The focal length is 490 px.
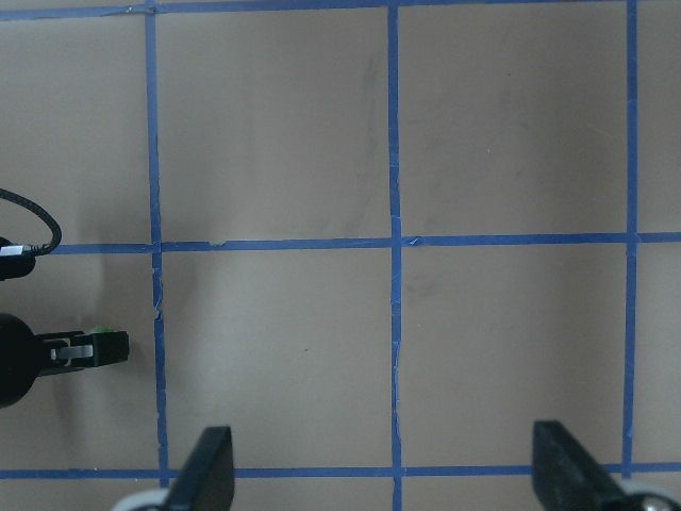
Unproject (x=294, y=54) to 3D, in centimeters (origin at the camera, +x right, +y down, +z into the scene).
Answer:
(-4.8, -20.1, 49.2)

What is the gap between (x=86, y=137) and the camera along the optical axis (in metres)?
0.500

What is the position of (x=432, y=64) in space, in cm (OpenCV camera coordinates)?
(9.0, -19.1, 49.1)

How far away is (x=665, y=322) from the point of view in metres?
0.501

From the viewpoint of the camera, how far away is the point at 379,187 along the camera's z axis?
19.62 inches

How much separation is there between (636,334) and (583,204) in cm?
14.4

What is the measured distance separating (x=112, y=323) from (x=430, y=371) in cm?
33.1

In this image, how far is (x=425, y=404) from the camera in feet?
1.671

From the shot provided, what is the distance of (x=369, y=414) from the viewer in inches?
20.10

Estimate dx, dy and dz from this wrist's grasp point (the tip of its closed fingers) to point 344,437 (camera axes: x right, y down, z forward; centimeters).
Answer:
(-1.0, 12.9, 35.2)

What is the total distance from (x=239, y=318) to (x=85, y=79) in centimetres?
28.7

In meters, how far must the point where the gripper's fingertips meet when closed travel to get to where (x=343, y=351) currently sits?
0.350

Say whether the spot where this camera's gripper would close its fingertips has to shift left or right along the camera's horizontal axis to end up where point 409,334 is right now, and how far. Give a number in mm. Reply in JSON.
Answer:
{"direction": "right", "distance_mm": 56}

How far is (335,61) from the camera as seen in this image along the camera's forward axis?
1.614 feet

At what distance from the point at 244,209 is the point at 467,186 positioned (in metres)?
0.226

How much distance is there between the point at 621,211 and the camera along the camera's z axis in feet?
1.625

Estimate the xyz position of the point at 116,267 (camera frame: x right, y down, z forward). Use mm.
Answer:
(-231, 11, 506)

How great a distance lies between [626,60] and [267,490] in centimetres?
56.8

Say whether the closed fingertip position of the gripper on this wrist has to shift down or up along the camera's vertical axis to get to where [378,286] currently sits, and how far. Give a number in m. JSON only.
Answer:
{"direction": "up", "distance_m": 0.027}

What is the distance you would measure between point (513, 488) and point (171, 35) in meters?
0.578

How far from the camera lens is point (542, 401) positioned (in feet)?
1.664

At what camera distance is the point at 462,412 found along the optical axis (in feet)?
1.670
